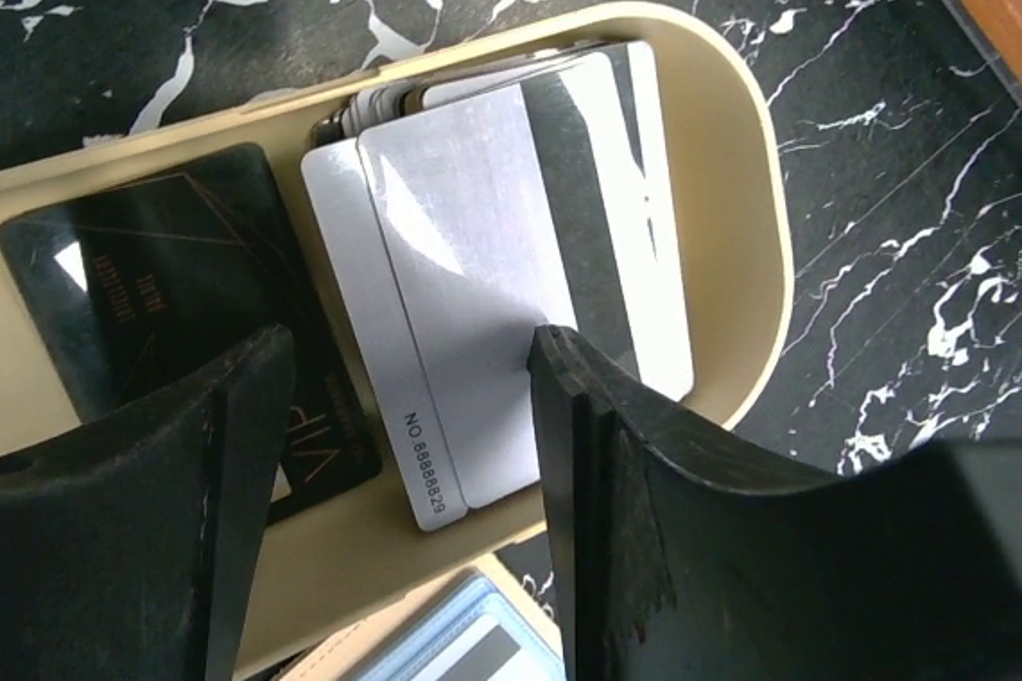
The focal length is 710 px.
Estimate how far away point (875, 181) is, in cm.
22.4
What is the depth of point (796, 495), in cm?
4.3
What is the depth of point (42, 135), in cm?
14.4
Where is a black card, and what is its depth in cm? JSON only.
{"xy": [144, 276], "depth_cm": 14.7}
